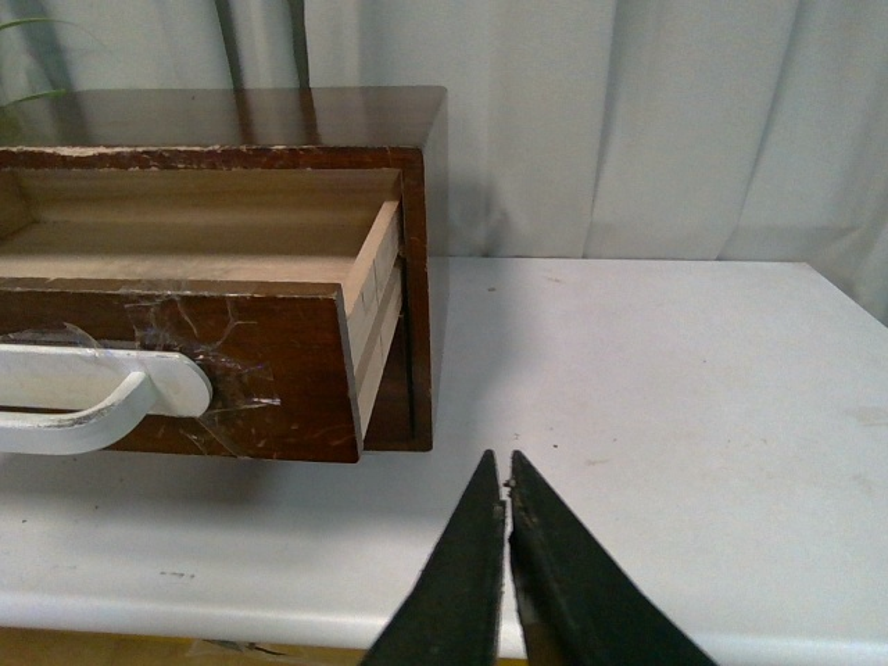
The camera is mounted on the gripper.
Prompt: How far ahead of the fingertips, in the direction they point, is the drawer @ <131, 257>? Report lengths in cm. Leave out the unit.
Response: 28.2

Prompt: Is the drawer @ <131, 257> further left than the gripper is?
Response: yep

